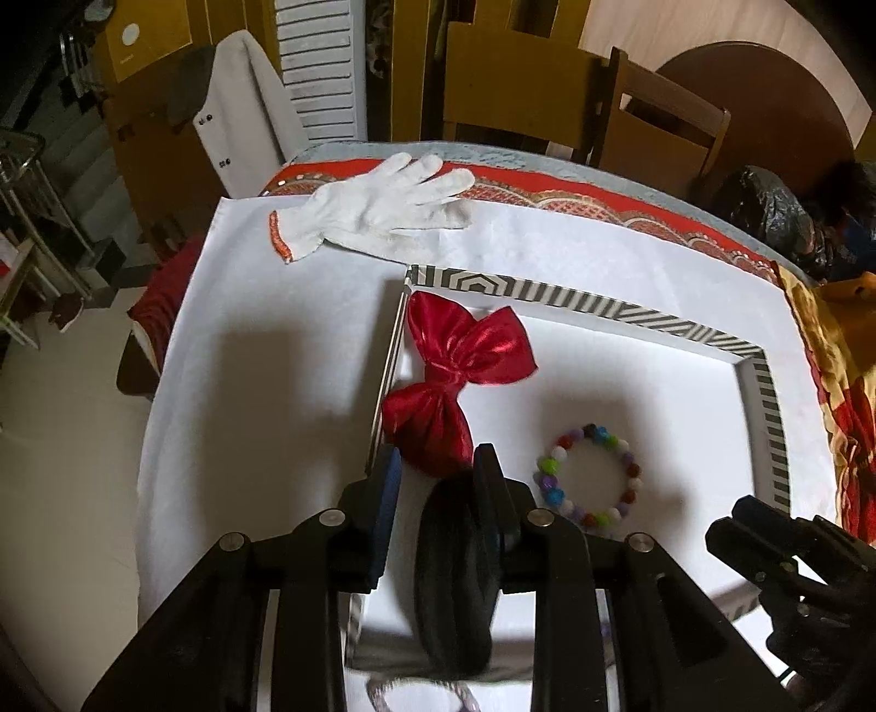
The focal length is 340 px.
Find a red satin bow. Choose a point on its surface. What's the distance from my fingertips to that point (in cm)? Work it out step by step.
Where the fingertips would meet: pixel (438, 455), depth ~ 13.1 cm
Red satin bow: pixel (460, 349), depth ~ 19.2 cm
Forward = object depth - fingertip depth = 19.2 - 13.1 = 6.1 cm
Right of the fingertips ~ 1.3 cm
Down from the fingertips ~ -4.5 cm
Straight-line distance = sqrt(forward**2 + right**2 + down**2) = sqrt(6.1**2 + 1.3**2 + (-4.5)**2) = 7.7 cm
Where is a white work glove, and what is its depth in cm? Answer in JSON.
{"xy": [357, 213], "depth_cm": 25.9}
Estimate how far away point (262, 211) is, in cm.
26.4
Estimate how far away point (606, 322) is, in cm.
22.1
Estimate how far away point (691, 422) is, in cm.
20.7
